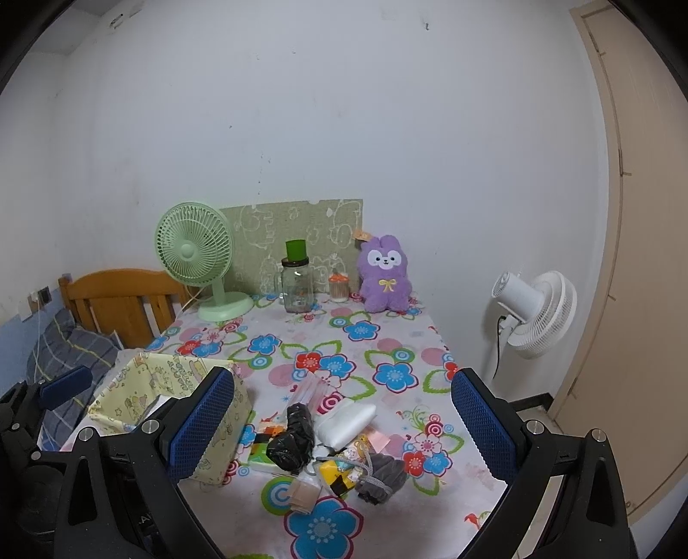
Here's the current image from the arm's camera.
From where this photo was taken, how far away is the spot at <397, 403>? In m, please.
0.386
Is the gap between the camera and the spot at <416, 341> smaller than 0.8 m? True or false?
True
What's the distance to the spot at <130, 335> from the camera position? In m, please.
0.863
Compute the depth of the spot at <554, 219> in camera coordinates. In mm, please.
711
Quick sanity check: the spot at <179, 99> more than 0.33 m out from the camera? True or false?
True
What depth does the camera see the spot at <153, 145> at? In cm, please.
62.2
